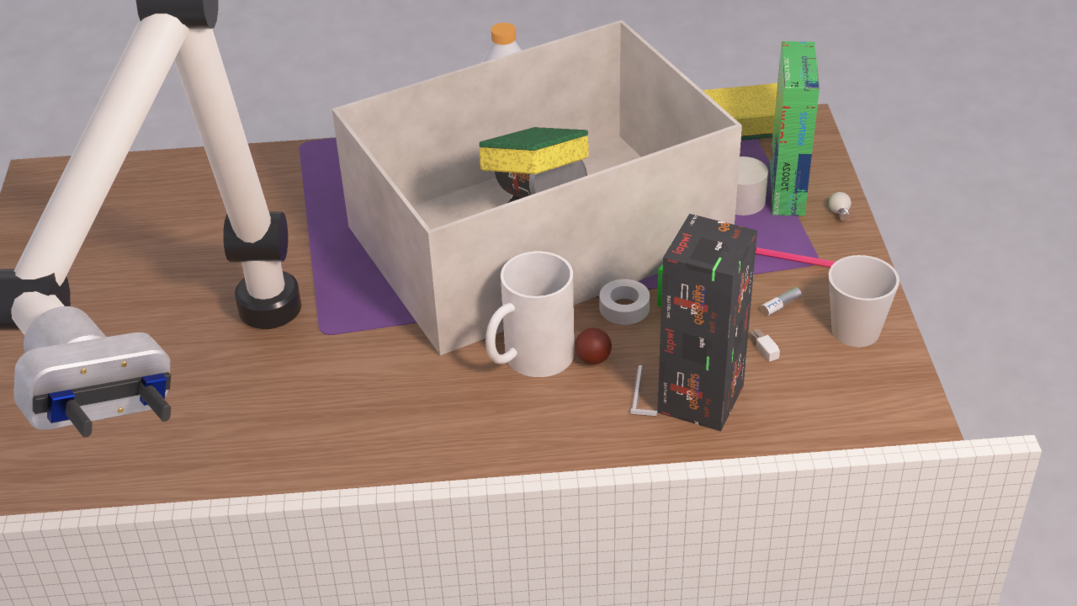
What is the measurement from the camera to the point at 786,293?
5.449ft

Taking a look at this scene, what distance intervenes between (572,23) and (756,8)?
42.1 cm

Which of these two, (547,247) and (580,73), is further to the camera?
(580,73)

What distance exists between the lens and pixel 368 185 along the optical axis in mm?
1649

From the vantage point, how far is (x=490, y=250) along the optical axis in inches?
61.50

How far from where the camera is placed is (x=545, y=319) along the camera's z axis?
1.54 m

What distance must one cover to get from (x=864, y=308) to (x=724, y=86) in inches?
64.81

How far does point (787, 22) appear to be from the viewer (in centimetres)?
332.9

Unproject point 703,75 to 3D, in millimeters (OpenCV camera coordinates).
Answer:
(353, -486, 3176)

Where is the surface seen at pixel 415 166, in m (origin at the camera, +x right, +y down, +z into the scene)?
(-0.148, -0.164, 1.782)

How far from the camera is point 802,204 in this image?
5.816 feet

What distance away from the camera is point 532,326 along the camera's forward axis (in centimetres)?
154.3

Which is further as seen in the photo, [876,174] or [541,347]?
[876,174]

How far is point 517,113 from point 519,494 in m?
0.64

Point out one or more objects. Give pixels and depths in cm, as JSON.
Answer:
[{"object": "ball", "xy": [592, 346], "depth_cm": 157.6}, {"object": "cup", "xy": [856, 312], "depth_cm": 157.1}]

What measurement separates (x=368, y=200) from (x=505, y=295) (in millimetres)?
232

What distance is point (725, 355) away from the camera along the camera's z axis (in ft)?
4.77

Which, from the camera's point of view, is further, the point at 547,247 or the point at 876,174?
the point at 876,174
